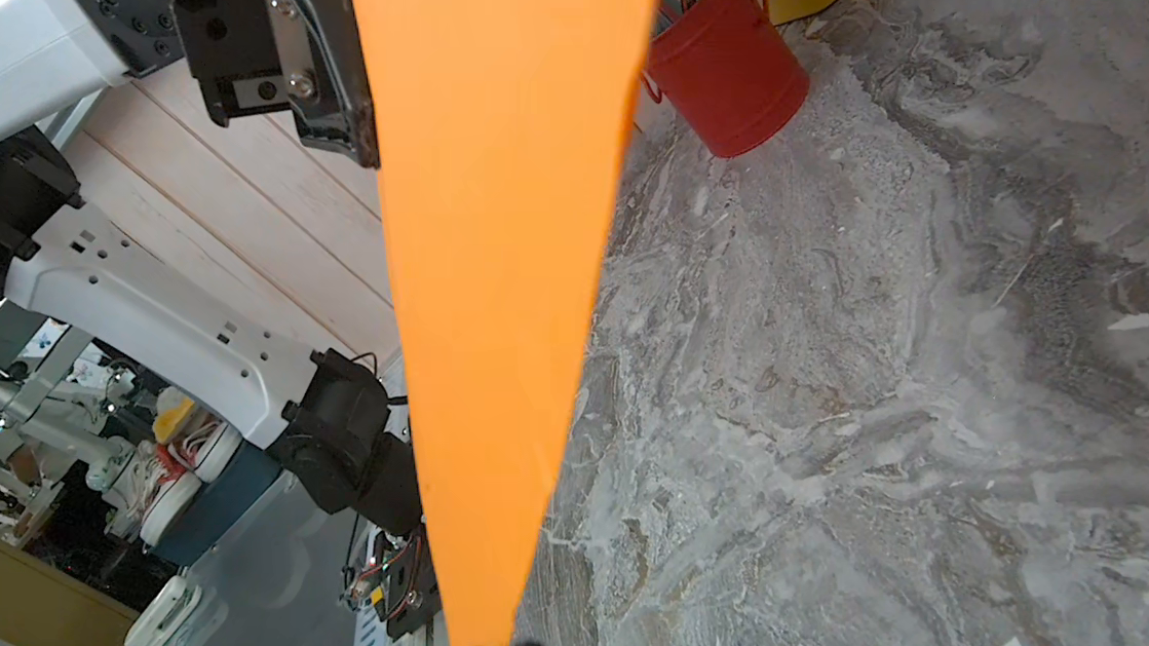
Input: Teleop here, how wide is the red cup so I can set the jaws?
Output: 11.3 cm
